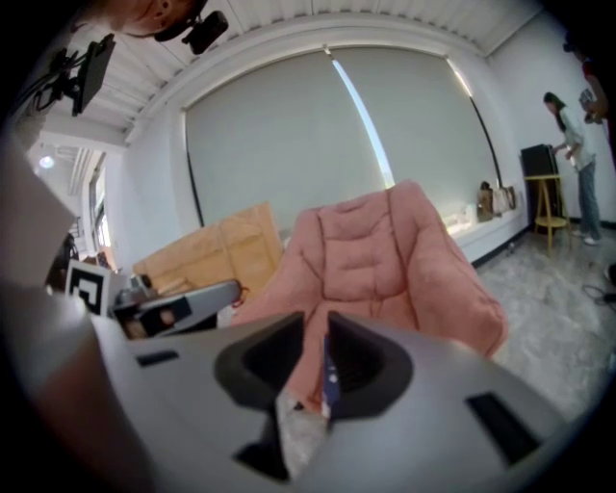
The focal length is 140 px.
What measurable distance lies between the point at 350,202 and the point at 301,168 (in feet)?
1.899

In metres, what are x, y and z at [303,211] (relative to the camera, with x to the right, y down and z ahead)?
(-0.045, -0.181, 0.821)

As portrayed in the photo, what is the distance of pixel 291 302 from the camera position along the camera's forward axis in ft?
1.419

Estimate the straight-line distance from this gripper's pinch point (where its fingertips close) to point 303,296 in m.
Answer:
0.402

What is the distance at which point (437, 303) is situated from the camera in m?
0.210

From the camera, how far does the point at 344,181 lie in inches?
40.58

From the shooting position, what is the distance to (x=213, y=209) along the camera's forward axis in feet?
3.841

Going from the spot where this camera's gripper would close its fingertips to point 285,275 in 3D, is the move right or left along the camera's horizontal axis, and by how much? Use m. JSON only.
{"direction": "left", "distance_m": 0.092}

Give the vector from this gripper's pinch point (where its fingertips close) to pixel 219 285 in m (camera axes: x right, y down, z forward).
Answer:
(-0.086, -0.009, 0.023)

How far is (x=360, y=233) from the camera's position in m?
0.647

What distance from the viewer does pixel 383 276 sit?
0.513 meters

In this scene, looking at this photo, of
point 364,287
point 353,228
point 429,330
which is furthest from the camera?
point 353,228

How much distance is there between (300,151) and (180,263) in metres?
1.337

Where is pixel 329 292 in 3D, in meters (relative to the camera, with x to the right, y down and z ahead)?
(0.077, 0.211, 0.594)

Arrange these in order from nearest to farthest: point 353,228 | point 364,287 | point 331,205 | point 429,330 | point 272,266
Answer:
1. point 429,330
2. point 364,287
3. point 353,228
4. point 331,205
5. point 272,266

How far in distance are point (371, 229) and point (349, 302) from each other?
0.330m

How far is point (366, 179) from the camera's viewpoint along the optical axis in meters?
1.011

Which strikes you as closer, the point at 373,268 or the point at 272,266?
the point at 373,268

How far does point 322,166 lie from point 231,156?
806 millimetres

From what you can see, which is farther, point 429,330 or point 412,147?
point 412,147

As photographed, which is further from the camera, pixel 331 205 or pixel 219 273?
pixel 219 273

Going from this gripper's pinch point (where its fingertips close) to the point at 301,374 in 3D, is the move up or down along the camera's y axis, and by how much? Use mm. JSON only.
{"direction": "down", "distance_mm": 282}

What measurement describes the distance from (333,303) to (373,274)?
0.198 metres

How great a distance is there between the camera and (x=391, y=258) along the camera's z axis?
525 millimetres

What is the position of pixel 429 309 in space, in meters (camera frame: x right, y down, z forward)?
(0.237, 0.134, 0.227)

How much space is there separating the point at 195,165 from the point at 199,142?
24.4 cm

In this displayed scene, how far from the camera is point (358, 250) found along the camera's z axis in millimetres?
630
